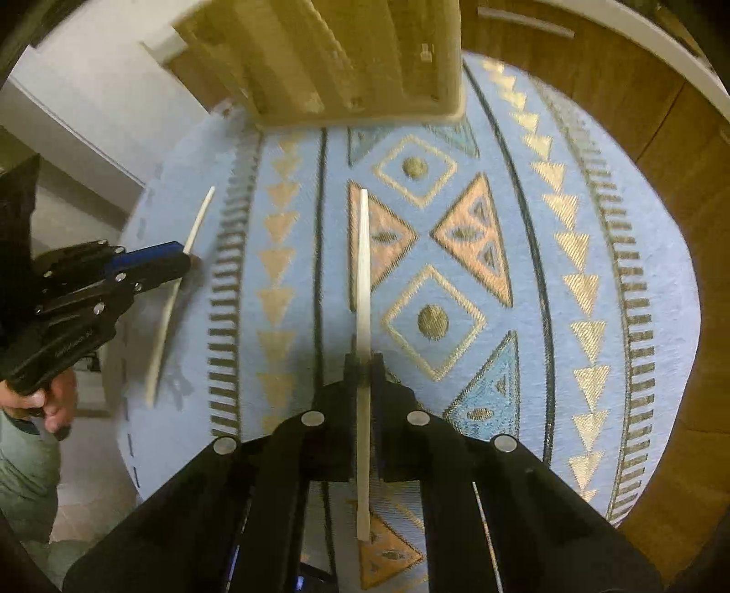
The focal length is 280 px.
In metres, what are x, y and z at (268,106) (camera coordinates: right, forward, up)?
(-0.078, 0.182, 0.157)

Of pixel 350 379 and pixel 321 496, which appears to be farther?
pixel 321 496

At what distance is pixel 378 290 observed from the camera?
159 mm

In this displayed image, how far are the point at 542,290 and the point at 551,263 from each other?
18 millimetres

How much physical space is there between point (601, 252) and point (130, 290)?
11.29 inches

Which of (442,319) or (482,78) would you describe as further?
(482,78)

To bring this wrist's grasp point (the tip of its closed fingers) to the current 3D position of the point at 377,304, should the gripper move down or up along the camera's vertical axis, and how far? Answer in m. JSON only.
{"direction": "up", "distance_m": 0.033}

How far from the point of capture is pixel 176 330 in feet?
0.641

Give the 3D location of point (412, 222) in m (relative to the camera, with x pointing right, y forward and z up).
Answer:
(0.029, 0.163, 0.045)

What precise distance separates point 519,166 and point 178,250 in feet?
0.764

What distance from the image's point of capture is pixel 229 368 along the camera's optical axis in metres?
0.175

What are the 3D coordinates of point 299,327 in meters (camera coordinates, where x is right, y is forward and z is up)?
(-0.039, 0.167, -0.018)

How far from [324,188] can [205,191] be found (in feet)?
0.426

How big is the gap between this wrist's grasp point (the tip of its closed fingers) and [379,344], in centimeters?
2.7

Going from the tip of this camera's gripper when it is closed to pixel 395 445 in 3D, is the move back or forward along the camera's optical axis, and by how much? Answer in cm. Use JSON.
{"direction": "back", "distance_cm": 5.5}

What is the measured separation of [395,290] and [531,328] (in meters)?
0.081

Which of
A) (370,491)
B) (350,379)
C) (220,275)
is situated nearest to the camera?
(350,379)

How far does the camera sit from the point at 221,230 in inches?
7.96

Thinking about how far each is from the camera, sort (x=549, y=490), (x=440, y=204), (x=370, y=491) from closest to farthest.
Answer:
(x=549, y=490), (x=370, y=491), (x=440, y=204)

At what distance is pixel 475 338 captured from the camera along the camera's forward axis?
0.141 metres

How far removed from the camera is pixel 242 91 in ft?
0.539

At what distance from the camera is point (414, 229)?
161 mm

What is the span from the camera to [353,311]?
16.1 centimetres

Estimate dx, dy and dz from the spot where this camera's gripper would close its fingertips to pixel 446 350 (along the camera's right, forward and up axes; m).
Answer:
(0.043, 0.014, 0.008)

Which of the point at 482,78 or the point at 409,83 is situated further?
the point at 482,78

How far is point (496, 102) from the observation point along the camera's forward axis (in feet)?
0.542

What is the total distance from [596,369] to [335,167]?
0.711ft
